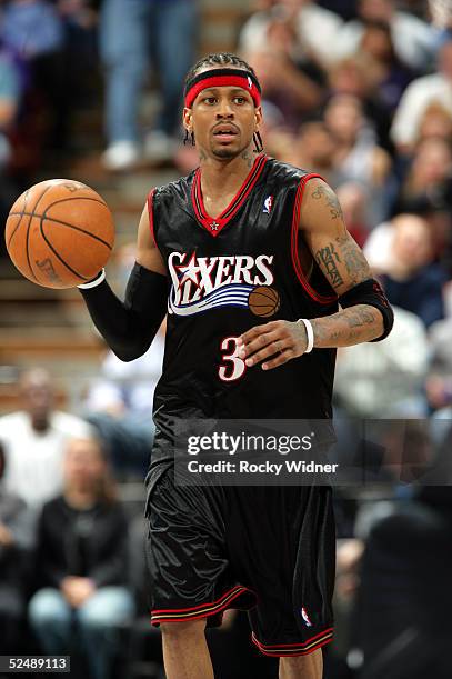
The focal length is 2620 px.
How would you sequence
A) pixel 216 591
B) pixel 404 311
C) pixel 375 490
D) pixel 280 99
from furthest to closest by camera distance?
pixel 280 99 → pixel 404 311 → pixel 375 490 → pixel 216 591

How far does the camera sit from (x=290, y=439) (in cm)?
911

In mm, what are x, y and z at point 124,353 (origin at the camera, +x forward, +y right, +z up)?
(9703, -374, -53)

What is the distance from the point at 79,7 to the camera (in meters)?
24.0

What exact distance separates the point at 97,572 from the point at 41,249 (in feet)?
20.1

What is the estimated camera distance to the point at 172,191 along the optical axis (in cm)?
946

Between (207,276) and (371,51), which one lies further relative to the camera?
(371,51)

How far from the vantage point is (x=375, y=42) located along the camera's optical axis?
2212 centimetres

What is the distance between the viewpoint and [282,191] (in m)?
9.05

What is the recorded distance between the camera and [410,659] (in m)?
12.8

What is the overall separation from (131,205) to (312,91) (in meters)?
1.81

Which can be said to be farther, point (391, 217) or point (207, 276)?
point (391, 217)

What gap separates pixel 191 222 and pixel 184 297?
27 centimetres

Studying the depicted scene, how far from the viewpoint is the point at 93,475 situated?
15.1 meters

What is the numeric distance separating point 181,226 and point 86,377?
9.77 m

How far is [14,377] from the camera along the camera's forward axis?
1709 cm

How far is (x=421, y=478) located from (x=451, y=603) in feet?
2.11

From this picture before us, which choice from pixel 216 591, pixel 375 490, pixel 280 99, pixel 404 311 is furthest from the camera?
pixel 280 99

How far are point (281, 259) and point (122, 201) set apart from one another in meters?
13.5

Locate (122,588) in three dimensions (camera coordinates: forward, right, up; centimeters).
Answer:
(1488, -59, -141)

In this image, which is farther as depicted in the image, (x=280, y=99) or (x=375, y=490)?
(x=280, y=99)

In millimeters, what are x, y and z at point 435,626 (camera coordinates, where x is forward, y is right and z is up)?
(12852, 1029, -1404)

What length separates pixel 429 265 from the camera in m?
17.3
